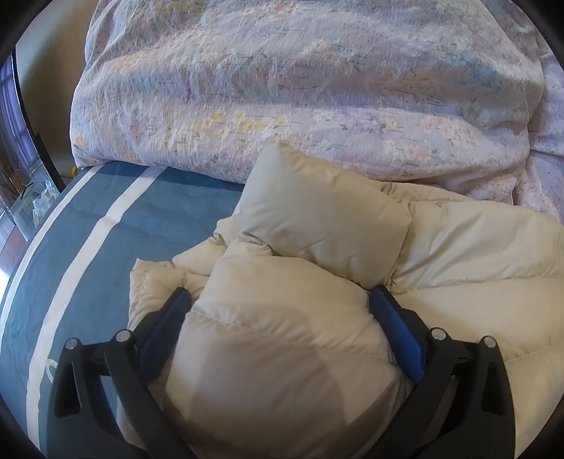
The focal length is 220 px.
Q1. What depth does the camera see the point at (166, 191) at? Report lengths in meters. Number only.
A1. 0.183

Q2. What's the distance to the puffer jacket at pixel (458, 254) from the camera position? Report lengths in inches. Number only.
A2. 3.6

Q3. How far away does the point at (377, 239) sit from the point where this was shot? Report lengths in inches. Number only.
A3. 3.8

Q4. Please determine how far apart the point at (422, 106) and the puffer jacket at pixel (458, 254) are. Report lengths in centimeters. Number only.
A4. 11.3

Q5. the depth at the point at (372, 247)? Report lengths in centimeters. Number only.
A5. 9.8

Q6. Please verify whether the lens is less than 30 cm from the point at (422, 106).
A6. yes

